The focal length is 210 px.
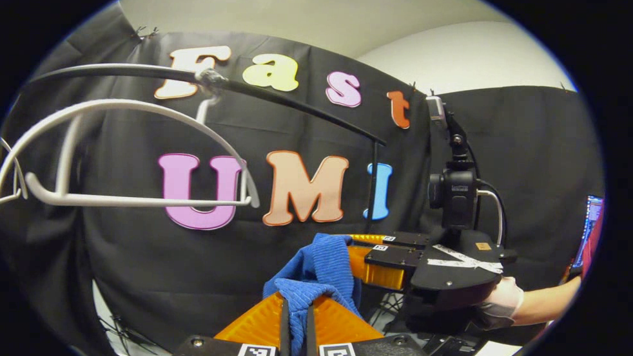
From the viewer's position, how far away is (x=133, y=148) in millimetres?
488

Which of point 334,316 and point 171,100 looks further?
point 171,100

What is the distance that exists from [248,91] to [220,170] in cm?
45.5

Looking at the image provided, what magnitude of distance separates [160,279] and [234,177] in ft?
1.68

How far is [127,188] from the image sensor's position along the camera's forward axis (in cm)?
47.4

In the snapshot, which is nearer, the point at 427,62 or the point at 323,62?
the point at 323,62

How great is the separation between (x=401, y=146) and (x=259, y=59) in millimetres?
759

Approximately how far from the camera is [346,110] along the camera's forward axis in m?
0.86

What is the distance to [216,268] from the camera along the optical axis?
60.0 cm

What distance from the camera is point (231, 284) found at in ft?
2.05

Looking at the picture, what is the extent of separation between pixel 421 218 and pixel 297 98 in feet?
2.73

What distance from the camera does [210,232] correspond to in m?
0.60

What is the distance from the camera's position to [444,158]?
0.90 m

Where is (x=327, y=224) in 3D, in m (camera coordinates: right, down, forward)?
(0.047, 0.211, 0.808)

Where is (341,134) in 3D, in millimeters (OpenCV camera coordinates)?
(109, -211, 849)

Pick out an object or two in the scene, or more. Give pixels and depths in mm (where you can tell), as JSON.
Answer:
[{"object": "blue cloth", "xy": [316, 275]}, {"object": "black rail", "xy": [285, 100], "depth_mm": 275}]

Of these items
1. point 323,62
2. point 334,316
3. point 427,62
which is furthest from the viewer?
point 427,62

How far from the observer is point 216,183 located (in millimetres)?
620
